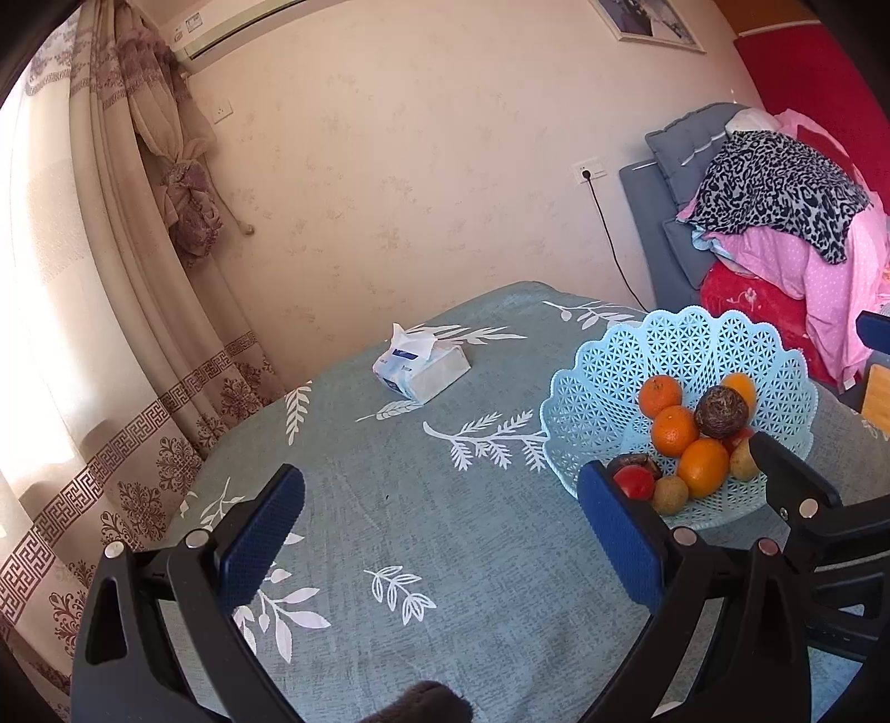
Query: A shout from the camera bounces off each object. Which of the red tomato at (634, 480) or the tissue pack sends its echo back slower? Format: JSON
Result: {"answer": "the tissue pack"}
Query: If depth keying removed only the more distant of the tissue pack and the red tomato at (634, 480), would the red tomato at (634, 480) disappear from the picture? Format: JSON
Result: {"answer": "no"}
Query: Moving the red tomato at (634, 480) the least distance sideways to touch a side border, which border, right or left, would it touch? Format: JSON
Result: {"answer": "right"}
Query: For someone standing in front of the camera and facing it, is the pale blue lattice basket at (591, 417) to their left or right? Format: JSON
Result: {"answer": "left"}
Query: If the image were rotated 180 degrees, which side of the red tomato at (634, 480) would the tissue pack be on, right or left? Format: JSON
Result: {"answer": "right"}
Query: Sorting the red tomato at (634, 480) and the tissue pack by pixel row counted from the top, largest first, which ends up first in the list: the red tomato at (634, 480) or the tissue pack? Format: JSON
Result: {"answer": "the red tomato"}
